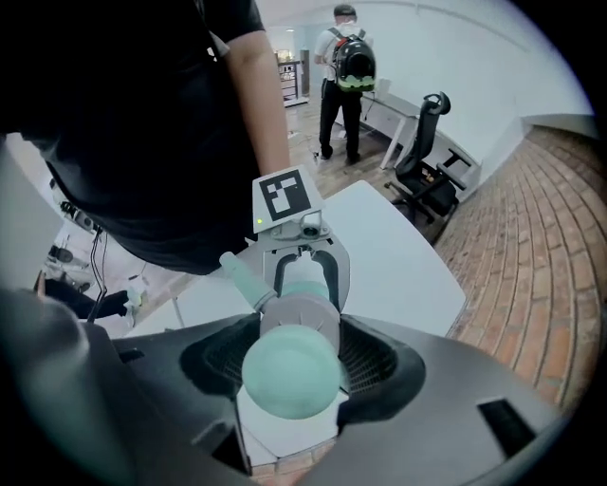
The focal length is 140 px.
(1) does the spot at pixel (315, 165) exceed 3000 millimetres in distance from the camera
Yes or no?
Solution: no
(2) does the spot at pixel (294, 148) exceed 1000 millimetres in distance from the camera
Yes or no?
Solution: yes
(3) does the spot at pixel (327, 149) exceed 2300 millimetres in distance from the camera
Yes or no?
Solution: no
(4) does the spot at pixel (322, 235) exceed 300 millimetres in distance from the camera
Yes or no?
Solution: no
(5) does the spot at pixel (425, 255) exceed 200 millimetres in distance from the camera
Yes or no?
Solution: yes
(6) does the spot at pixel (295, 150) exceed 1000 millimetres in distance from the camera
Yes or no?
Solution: yes
